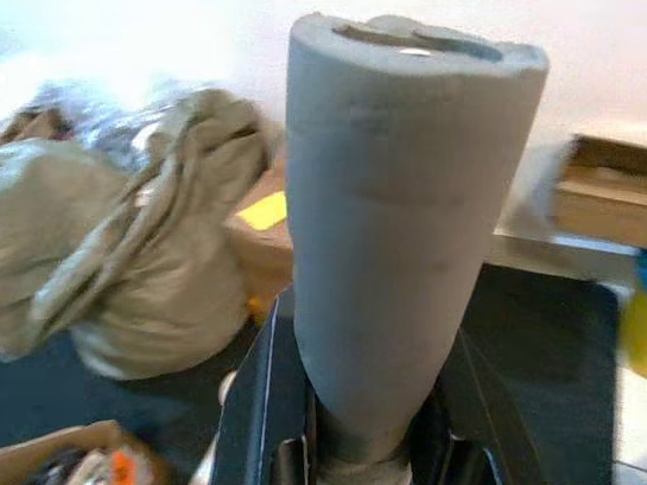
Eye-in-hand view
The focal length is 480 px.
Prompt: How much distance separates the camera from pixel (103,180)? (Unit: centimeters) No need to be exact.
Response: 85 centimeters, roughly.

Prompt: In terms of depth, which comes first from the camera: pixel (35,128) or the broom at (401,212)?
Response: Going with the broom at (401,212).

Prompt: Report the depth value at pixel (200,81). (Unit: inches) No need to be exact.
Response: Roughly 38 inches.

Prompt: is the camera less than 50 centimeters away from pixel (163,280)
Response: No.

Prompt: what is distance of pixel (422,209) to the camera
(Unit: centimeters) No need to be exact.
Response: Depth: 6 centimeters.

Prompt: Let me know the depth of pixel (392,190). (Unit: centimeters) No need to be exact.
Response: Approximately 6 centimeters.

